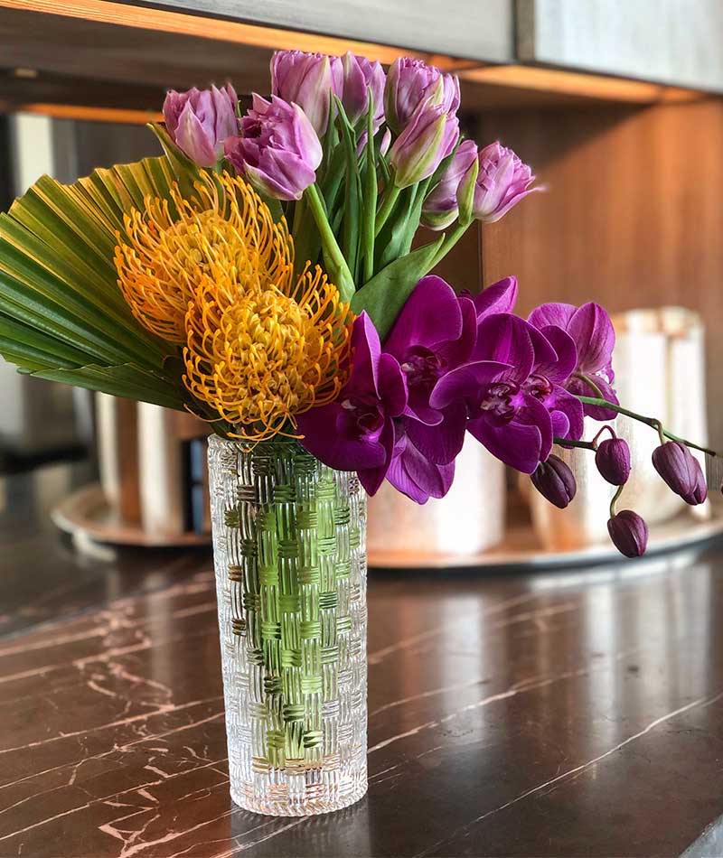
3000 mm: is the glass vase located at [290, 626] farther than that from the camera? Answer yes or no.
No
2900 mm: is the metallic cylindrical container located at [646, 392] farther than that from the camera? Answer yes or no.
No
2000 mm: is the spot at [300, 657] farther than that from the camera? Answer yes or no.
No
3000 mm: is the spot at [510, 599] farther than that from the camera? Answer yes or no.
No
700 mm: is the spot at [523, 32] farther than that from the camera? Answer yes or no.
Yes
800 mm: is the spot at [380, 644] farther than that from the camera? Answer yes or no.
Yes
